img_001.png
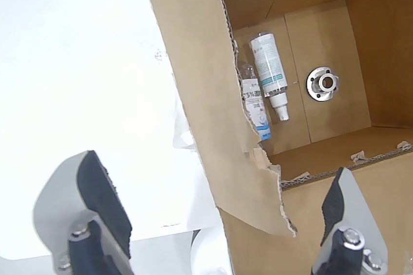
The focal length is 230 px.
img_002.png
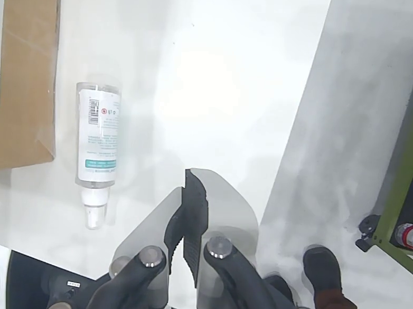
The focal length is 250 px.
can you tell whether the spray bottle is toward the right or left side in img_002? Left.
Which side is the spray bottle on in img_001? Right.
